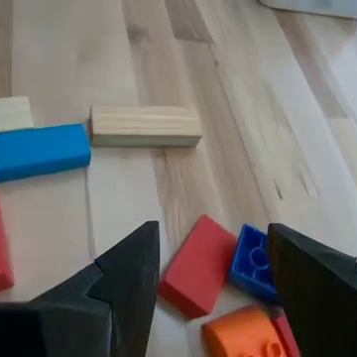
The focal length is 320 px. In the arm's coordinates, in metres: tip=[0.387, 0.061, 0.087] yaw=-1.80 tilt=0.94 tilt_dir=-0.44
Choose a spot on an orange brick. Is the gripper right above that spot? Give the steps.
Orange brick: pixel (245, 332)
Going straight down, the gripper lands at: (169, 283)
Gap right in the picture ≈ 0.043 m
Gap up in the picture ≈ -0.021 m
Picture right, in the arm's axes = (cos(yaw), sin(yaw)) = (cos(-1.80), sin(-1.80)) = (-0.227, -0.974)
Picture up, in the arm's axes = (-sin(yaw), cos(yaw)) = (0.974, -0.227)
Move = gap right × picture right + gap up × picture up = 0.043 × (-0.227, -0.974) + (-0.021) × (0.974, -0.227) = (-0.030, -0.037) m
New position = tip + move = (0.387, 0.061) + (-0.030, -0.037) = (0.357, 0.024) m
Distance to move = √((-0.030)² + (-0.037)²) = 0.048 m
Lined up (within 0.02 m)? 0.048 ≥ 0.02, so no
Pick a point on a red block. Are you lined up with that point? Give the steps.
Red block: pixel (199, 262)
Going straight down, the gripper lands at: (169, 283)
Gap right in the picture ≈ 0.018 m
Gap up in the picture ≈ 0.014 m
Picture right, in the arm's axes = (cos(yaw), sin(yaw)) = (cos(-1.80), sin(-1.80)) = (-0.227, -0.974)
Picture up, in the arm's axes = (-sin(yaw), cos(yaw)) = (0.974, -0.227)
Move = gap right × picture right + gap up × picture up = 0.018 × (-0.227, -0.974) + 0.014 × (0.974, -0.227) = (0.010, -0.021) m
New position = tip + move = (0.387, 0.061) + (0.010, -0.021) = (0.397, 0.040) m
Distance to move = √(0.010² + (-0.021)²) = 0.023 m
Lined up (within 0.02 m)? 0.023 ≥ 0.02, so no
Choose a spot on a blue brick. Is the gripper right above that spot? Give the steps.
Blue brick: pixel (255, 260)
Going straight down, the gripper lands at: (169, 283)
Gap right in the picture ≈ 0.052 m
Gap up in the picture ≈ 0.018 m
Picture right, in the arm's axes = (cos(yaw), sin(yaw)) = (cos(-1.80), sin(-1.80)) = (-0.227, -0.974)
Picture up, in the arm's axes = (-sin(yaw), cos(yaw)) = (0.974, -0.227)
Move = gap right × picture right + gap up × picture up = 0.052 × (-0.227, -0.974) + 0.018 × (0.974, -0.227) = (0.006, -0.055) m
New position = tip + move = (0.387, 0.061) + (0.006, -0.055) = (0.393, 0.006) m
Distance to move = √(0.006² + (-0.055)²) = 0.055 m
Lined up (within 0.02 m)? 0.055 ≥ 0.02, so no
